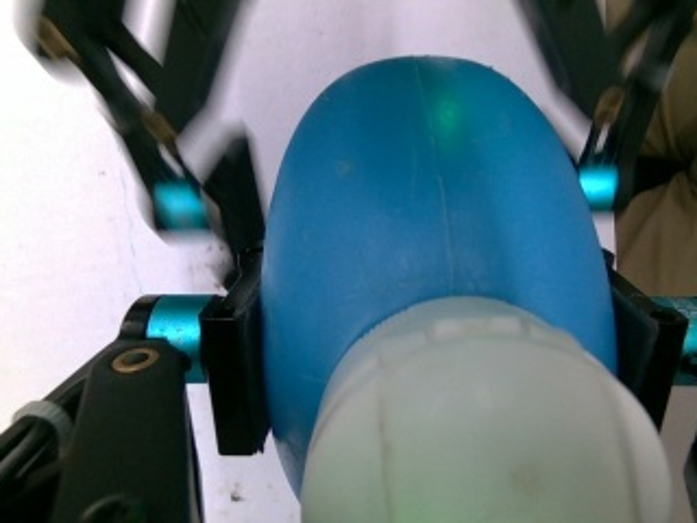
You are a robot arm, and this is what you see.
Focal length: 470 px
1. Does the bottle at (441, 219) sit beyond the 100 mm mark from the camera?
no
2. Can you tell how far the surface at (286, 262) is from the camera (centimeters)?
That's 8.1 cm.
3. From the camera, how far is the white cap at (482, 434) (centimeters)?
Close to 5.4 cm.
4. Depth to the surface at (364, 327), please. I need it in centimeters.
Maybe 7.2 cm.
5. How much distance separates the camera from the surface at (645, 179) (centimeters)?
Looks like 46.3 cm.
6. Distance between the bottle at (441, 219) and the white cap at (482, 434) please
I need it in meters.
Straight line: 0.034 m.
